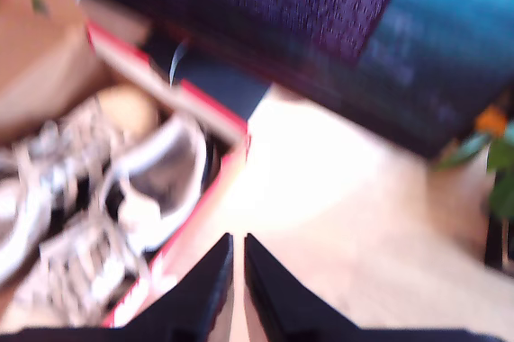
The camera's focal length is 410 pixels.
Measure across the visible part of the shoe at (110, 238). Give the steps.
Real size: about 7.5 cm
Edge pixels: (82, 214), (148, 270)
Size in the image = sqrt((148 - 82)^2 + (270 - 214)^2) = 87 px
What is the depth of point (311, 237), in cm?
45.9
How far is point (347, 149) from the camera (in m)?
0.506
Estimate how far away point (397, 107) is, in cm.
35.1
